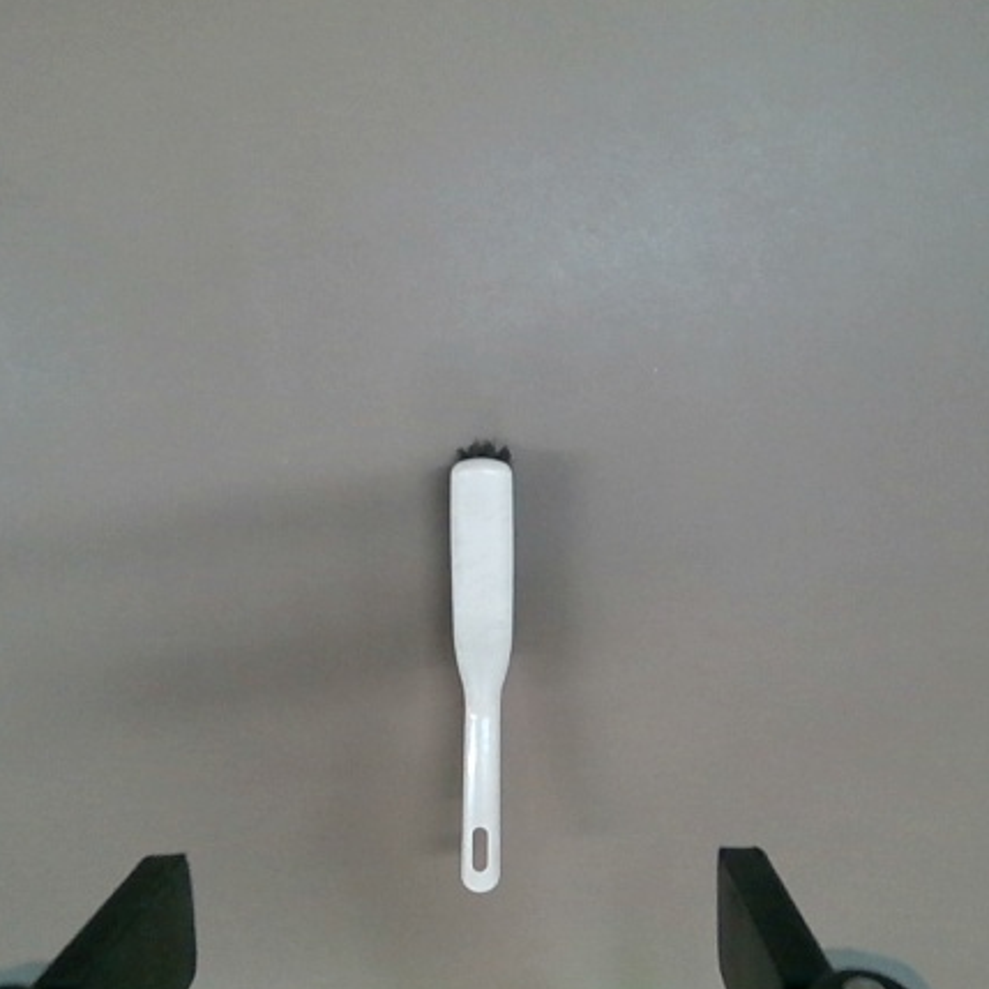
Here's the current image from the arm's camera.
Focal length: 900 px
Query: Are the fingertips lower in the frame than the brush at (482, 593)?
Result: Yes.
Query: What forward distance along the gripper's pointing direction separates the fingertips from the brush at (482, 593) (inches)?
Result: Close to 16.0in.
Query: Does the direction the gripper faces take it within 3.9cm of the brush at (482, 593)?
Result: Yes.
